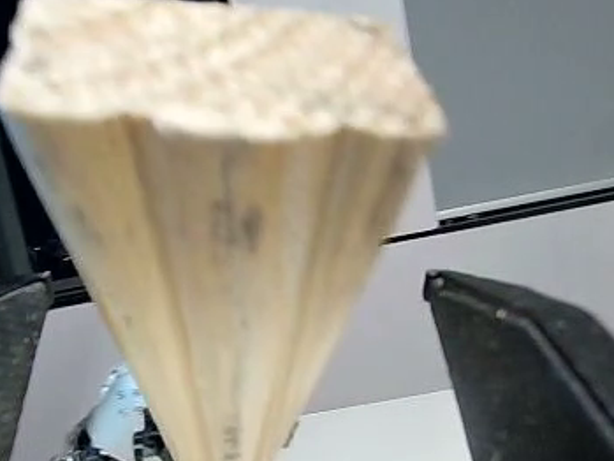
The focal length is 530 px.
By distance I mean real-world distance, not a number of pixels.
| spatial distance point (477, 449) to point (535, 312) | 0.026 m |
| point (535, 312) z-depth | 0.072 m |
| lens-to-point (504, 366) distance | 0.074 m |
